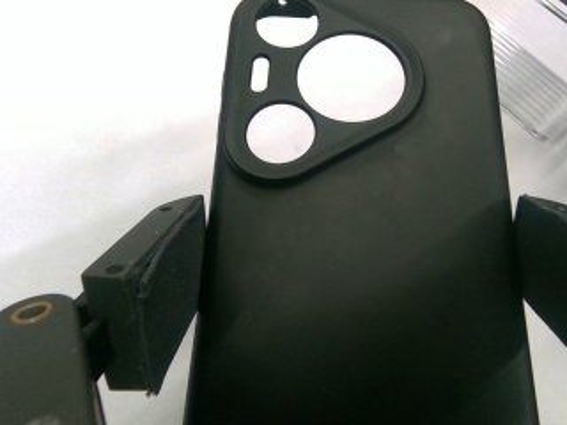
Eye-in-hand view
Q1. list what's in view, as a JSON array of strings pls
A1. ["black phone case", "black gripper jaws", "clear plastic item", "white surface"]

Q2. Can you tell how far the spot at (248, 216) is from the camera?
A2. 8.7 centimeters

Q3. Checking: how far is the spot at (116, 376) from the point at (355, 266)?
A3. 4.8 centimeters

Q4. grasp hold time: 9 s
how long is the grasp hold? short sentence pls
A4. The grasp hold time is 9 s.

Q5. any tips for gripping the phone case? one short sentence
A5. Grip it gently by its long side edges so it doesn't flex.

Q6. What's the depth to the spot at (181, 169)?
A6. 20.5 centimeters

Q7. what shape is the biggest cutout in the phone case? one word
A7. Circle

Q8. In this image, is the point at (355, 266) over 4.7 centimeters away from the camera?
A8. yes

